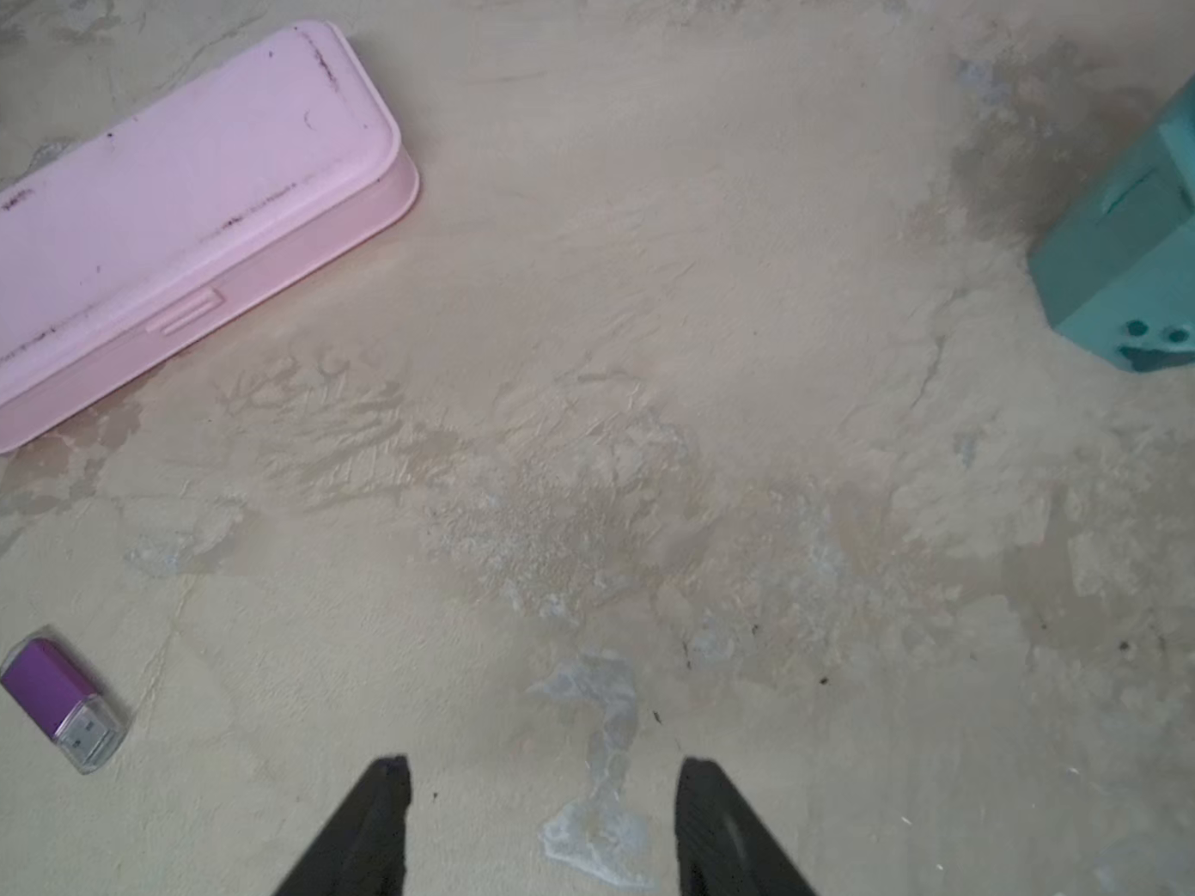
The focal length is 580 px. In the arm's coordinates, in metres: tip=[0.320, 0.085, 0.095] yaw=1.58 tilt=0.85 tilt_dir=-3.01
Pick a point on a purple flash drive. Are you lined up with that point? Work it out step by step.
Purple flash drive: at (44, 681)
Going straight down, the gripper lands at: (584, 762)
Error right in the picture ≈ -0.180 m
Error up in the picture ≈ 0.021 m
Picture right, in the arm's axes = (cos(yaw), sin(yaw)) = (cos(1.58), sin(1.58)) = (-0.009, 1.000)
Picture up, in the arm's axes = (-sin(yaw), cos(yaw)) = (-1.000, -0.009)
Move = error right × picture right + error up × picture up = -0.180 × (-0.009, 1.000) + 0.021 × (-1.000, -0.009) = (-0.019, -0.180) m
Target = tip + move = (0.320, 0.085) + (-0.019, -0.180) = (0.301, -0.095) m
Distance to move = √((-0.019)² + (-0.180)²) = 0.181 m
Lined up (within 0.02 m)? 0.181 ≥ 0.02, so no
